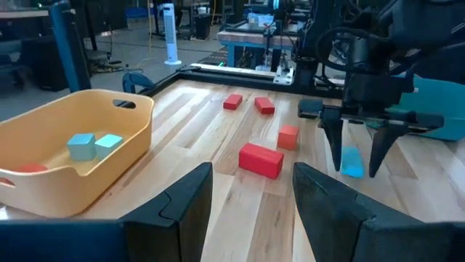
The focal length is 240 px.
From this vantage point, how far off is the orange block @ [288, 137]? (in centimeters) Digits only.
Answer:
40
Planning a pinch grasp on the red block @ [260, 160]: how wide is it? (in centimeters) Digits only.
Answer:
4
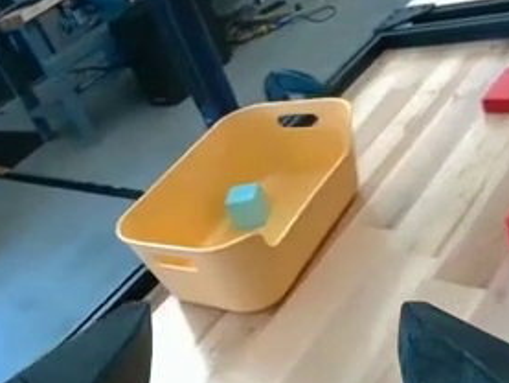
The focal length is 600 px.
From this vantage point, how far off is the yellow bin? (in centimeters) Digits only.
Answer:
42
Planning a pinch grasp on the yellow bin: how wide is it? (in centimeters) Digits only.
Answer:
22
